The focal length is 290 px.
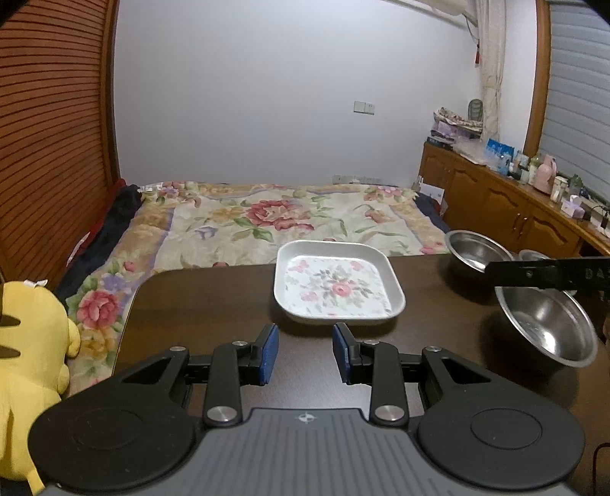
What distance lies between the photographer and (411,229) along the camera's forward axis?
114.8 cm

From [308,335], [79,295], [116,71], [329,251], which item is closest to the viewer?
[308,335]

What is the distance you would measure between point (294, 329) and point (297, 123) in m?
1.924

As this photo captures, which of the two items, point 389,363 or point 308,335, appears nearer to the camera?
point 389,363

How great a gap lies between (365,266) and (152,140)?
2.014 m

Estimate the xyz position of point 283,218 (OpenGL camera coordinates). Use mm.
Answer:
(-101, 183, -1108)

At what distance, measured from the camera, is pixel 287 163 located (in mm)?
2032

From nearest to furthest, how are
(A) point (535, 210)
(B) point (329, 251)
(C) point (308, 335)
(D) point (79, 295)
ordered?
(C) point (308, 335), (B) point (329, 251), (D) point (79, 295), (A) point (535, 210)

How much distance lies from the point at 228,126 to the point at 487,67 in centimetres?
204.6

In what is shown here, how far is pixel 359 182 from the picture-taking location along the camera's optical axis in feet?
7.288

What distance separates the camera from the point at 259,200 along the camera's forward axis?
123.2 cm

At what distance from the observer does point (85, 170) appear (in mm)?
732

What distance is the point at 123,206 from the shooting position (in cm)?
92.3

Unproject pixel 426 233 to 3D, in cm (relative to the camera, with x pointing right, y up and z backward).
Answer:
(50.3, 13.1, -113.4)

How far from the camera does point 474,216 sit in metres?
1.648

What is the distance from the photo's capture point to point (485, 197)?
1517 mm

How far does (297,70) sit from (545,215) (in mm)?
1804

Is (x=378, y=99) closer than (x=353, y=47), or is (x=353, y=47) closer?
(x=353, y=47)

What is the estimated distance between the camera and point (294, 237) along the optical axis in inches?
38.99

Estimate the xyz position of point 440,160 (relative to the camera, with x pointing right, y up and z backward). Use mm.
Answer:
(1029, 807, -1935)

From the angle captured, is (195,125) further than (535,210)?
Yes

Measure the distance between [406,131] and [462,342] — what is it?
86.28 inches

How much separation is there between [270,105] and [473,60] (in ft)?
6.036
